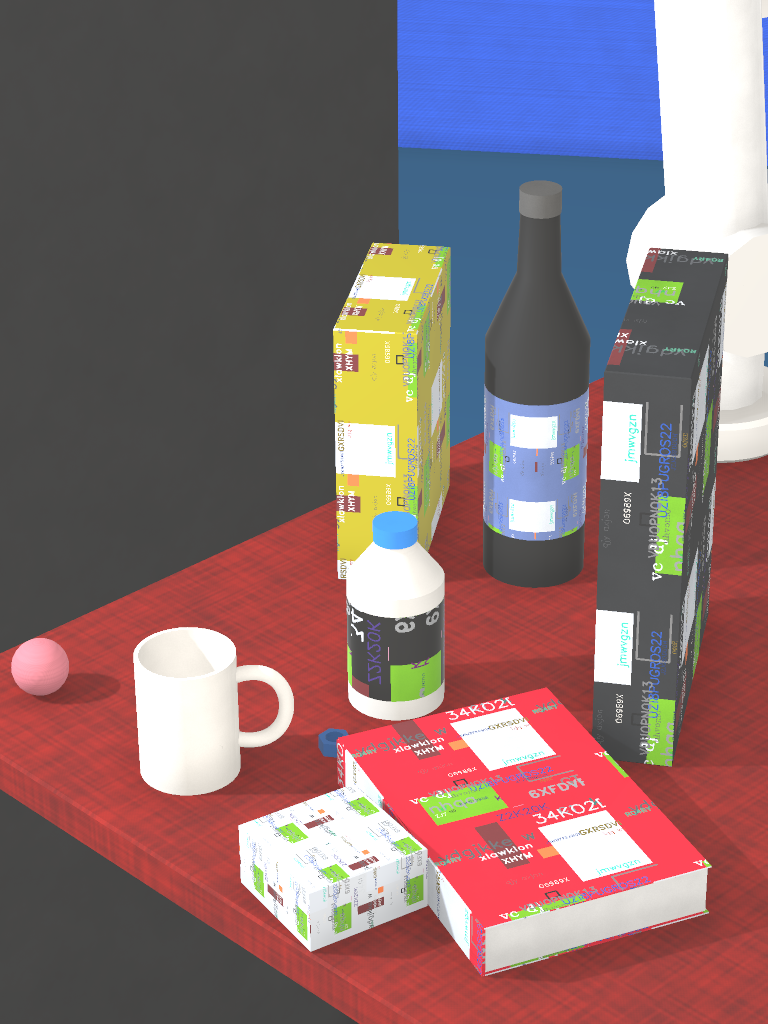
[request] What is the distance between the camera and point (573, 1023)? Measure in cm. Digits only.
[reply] 154
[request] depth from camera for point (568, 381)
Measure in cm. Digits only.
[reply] 191
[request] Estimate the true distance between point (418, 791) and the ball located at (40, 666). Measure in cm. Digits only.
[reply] 30
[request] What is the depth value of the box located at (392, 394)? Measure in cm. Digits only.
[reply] 191
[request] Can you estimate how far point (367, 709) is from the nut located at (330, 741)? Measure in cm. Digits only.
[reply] 4
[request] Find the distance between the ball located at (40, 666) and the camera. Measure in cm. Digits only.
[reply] 183
